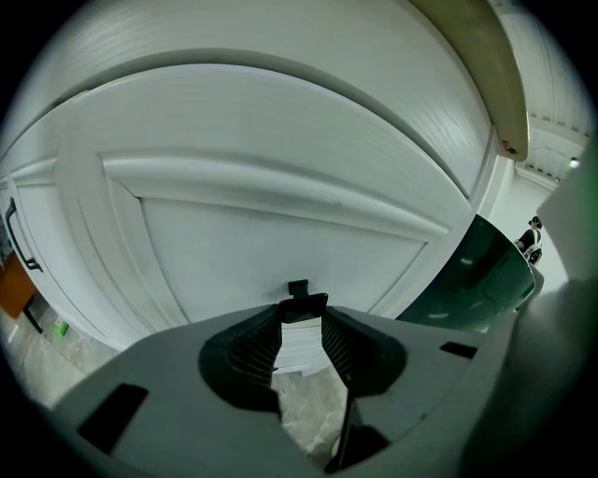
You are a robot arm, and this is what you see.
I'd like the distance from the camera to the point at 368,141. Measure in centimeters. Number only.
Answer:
6.3
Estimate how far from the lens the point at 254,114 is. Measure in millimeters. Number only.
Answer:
48
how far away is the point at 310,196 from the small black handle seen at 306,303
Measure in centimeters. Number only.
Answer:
7.4
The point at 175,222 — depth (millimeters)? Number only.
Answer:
77
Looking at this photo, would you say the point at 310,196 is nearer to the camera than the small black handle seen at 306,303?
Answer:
yep
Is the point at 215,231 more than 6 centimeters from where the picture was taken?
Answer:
yep
